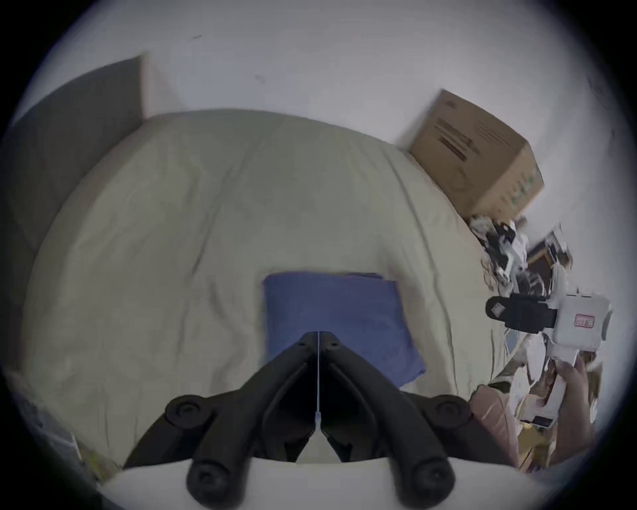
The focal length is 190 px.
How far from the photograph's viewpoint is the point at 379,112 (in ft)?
2.58

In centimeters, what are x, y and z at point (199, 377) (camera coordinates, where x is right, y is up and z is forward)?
(-14.2, -14.4, 16.4)

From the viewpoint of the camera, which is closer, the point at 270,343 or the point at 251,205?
the point at 270,343

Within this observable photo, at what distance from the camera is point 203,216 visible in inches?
11.36

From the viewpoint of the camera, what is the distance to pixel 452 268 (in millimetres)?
431

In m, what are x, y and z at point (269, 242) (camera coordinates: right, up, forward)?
(-0.080, 0.021, 0.300)

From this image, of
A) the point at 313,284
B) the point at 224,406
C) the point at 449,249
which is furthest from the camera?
the point at 449,249

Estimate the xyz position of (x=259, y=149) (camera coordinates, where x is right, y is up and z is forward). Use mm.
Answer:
(-166, 301, 463)

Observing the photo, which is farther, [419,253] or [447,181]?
[447,181]

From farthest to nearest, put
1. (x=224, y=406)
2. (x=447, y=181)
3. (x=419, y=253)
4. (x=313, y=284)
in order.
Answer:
(x=447, y=181)
(x=419, y=253)
(x=313, y=284)
(x=224, y=406)

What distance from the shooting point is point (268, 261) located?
0.28 meters

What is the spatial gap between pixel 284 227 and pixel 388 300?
0.22 metres

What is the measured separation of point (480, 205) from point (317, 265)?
0.82m

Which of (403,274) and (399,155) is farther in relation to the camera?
(399,155)

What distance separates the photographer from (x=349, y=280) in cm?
29.4

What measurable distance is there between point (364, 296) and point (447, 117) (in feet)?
3.58

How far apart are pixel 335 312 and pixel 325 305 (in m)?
0.02

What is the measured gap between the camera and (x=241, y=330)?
8.44 inches

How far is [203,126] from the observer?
1.613ft

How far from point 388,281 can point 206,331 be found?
0.968 feet

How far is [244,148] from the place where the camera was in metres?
0.45

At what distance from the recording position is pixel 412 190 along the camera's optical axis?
610 mm

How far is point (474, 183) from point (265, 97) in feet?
3.37
